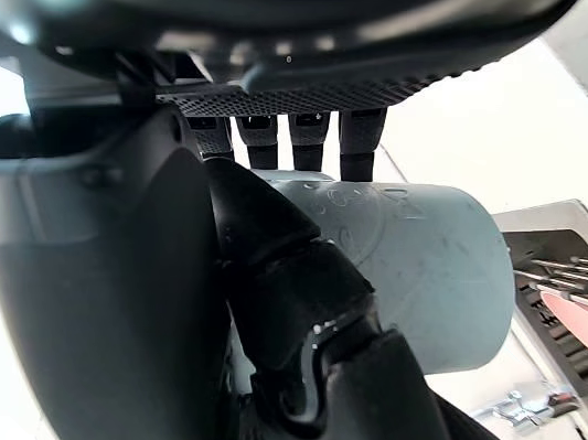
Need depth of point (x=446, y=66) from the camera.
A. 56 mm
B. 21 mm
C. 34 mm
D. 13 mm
A. 56 mm
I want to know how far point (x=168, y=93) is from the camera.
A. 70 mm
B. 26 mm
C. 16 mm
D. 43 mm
A. 70 mm
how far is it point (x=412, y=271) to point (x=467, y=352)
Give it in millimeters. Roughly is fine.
26 mm
